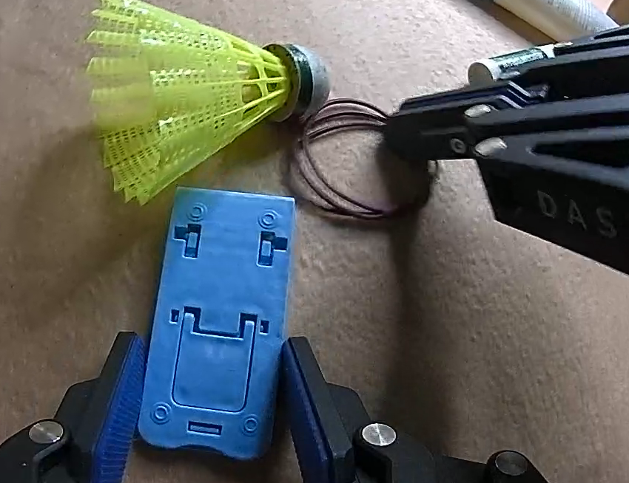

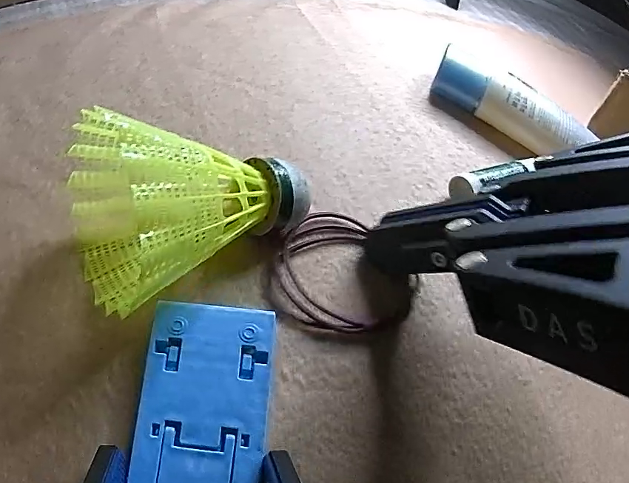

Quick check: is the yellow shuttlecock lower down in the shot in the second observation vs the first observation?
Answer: yes
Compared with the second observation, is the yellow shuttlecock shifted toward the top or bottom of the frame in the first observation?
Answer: top
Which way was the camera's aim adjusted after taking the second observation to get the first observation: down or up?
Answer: down
